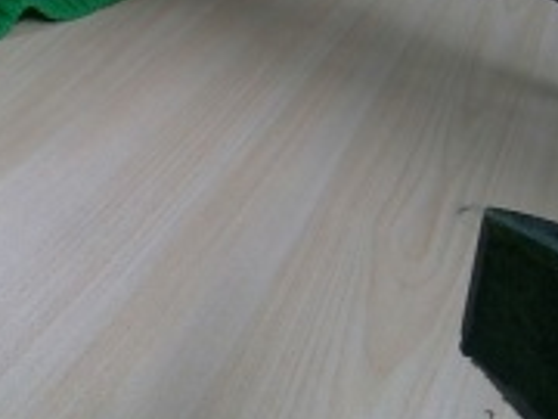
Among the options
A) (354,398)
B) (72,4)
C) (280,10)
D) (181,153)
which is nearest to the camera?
(354,398)

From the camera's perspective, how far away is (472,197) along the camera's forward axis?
275mm

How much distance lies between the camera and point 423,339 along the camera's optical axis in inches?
8.34

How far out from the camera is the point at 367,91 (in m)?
0.300

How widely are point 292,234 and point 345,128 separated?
70mm

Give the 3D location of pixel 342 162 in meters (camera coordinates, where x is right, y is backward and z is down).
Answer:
(0.022, -0.257, -0.017)

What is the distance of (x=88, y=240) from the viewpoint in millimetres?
183

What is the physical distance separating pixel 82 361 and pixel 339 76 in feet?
0.606

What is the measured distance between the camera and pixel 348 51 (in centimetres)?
31.9

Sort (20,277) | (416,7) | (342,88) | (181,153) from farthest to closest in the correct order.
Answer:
1. (416,7)
2. (342,88)
3. (181,153)
4. (20,277)

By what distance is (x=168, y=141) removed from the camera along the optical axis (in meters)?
0.226

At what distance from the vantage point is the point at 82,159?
0.667ft

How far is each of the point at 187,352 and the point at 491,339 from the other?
9.4 centimetres

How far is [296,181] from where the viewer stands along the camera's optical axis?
238 mm

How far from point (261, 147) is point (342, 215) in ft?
0.122

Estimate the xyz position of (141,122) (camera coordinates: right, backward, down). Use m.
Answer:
(-0.047, -0.227, -0.030)

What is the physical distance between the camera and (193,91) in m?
0.250

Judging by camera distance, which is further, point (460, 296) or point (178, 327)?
point (460, 296)

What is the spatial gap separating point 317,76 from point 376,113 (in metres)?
0.029

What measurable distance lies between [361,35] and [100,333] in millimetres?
219

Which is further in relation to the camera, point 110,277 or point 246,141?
point 246,141

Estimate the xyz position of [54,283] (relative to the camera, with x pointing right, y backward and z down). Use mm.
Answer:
(-59, -169, 20)

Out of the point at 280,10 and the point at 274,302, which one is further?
the point at 280,10
